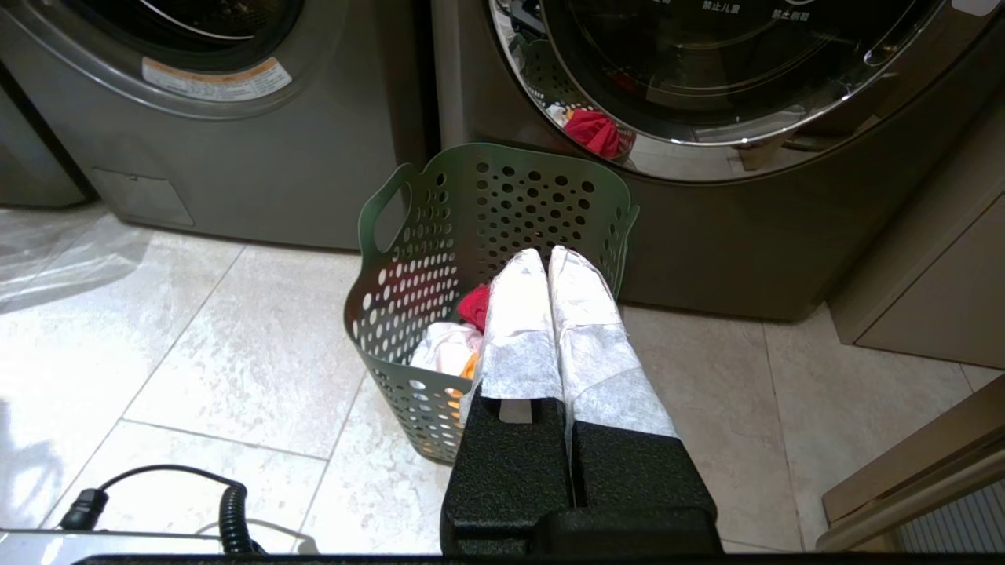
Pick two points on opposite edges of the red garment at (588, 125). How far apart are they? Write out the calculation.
Actual size: about 7.6 cm
Endpoints: (572, 114), (618, 147)
Size in the image = sqrt((618 - 572)^2 + (147 - 114)^2) = 57 px
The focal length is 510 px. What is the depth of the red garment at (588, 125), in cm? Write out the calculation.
Depth = focal length * actual size / size in the image = 510 * 7.6 / 57 = 68.0 cm
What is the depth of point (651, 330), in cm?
90.5
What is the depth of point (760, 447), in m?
0.77
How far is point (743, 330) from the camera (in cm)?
90.7
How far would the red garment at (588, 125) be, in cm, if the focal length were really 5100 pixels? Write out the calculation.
Depth = focal length * actual size / size in the image = 5100 * 7.6 / 57 = 680.0 cm
